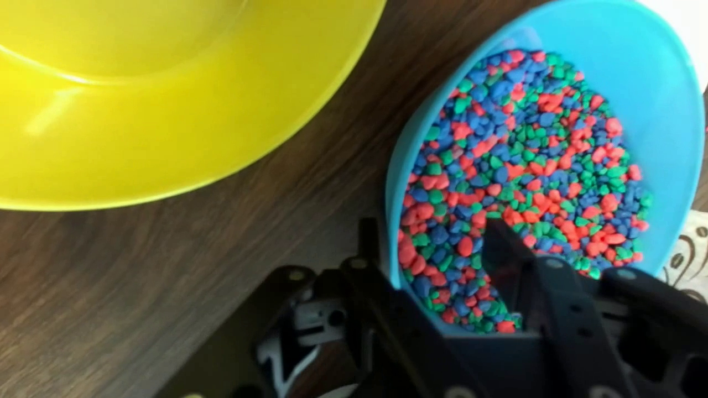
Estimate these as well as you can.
Input: Let me know the depth of the yellow bowl at (265, 115). Give it in cm. Roughly is fine. Number only.
Output: 14
Input: I'm wondering how far the surface at (301, 214) is from the yellow bowl at (265, 115). Give it in cm. Roughly is fine. Number only.
Output: 8
Input: hey which is further back, the surface at (120, 370) or the surface at (227, 81)
Output: surface at (120, 370)
Input: Which is further into the scene, the surface at (186, 72) or the surface at (301, 214)?
Output: surface at (301, 214)
Input: The surface at (228, 54) or the surface at (416, 230): which one is farther away from the camera?
Output: surface at (416, 230)
Input: For this image, determine the depth of the surface at (63, 19). Give it in cm. Roughly is fine. Number only.
Output: 14
Input: How far is the surface at (227, 81) from the surface at (120, 370)? Give it in cm. Roughly is fine. Number only.
Output: 15
Input: Distance between the surface at (228, 54) and the surface at (416, 230) please
Give it in cm. Roughly is fine. Number only.
Output: 12
